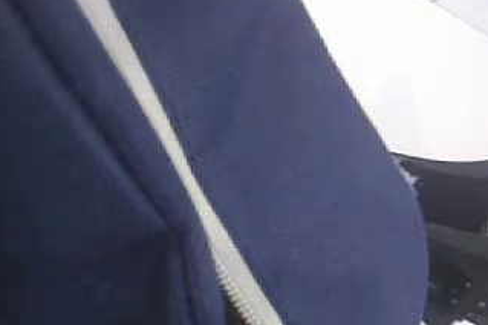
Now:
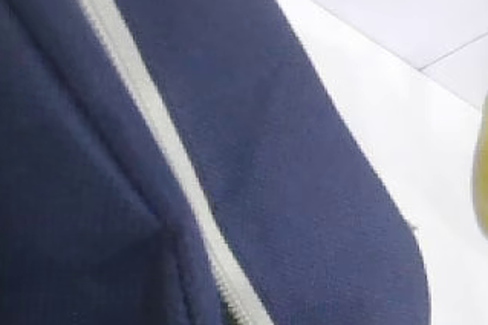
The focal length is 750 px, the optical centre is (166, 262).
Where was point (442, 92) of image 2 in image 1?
[456, 22]
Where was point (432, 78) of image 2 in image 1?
[445, 9]
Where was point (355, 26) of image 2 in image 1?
out of view
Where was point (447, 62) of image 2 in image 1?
out of view
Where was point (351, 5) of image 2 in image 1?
out of view
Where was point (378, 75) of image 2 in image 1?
[388, 8]
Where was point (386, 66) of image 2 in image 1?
out of view
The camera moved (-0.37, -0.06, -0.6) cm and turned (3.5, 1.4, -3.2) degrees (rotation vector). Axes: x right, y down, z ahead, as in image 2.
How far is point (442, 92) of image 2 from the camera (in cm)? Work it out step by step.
Match in image 1: (456, 22)
Lens distortion: small
Without the rotation = (456, 22) rotated by (-3.5, -1.4, 3.2) degrees = (442, 89)
Parallax in y = 89 - 92 = -3 px, too small to triangulate
Depth ~ 84.4 cm
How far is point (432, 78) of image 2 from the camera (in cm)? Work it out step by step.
Match in image 1: (445, 9)
Lens distortion: small
Without the rotation = (445, 9) rotated by (-3.5, -1.4, 3.2) degrees = (432, 76)
Parallax in y = 76 - 78 = -2 px, too small to triangulate
Depth ~ 81.7 cm
